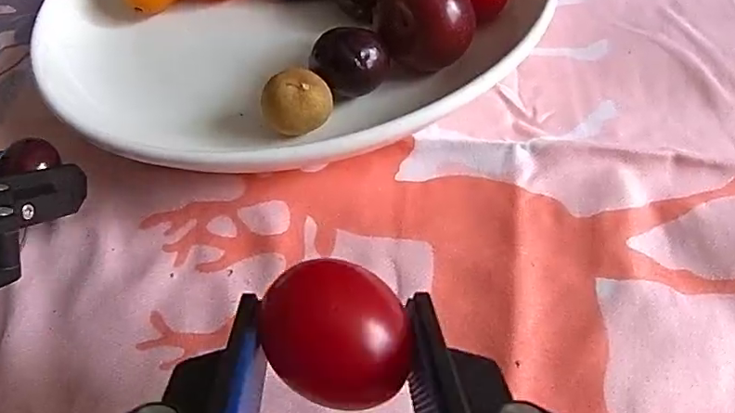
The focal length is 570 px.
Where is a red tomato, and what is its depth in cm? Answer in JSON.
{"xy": [334, 329], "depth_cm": 10.2}
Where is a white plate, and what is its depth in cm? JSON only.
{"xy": [169, 86], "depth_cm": 24.8}
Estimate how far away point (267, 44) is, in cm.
25.7
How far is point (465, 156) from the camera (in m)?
0.210
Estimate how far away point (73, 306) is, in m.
0.188
